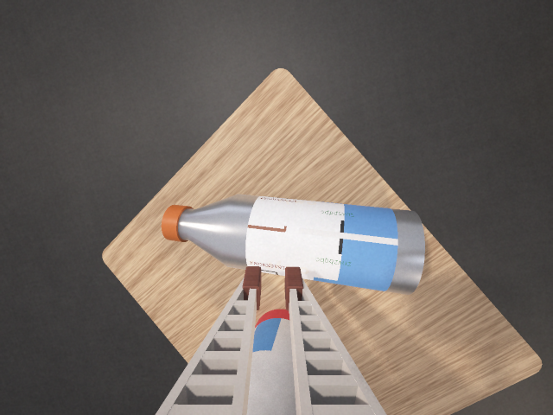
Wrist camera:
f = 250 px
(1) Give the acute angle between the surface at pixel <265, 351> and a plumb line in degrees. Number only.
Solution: 0
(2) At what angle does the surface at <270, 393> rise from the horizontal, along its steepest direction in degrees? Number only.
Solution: 90
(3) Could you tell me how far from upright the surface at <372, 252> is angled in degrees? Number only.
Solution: 81
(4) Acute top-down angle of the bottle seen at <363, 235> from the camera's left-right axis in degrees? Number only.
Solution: 4
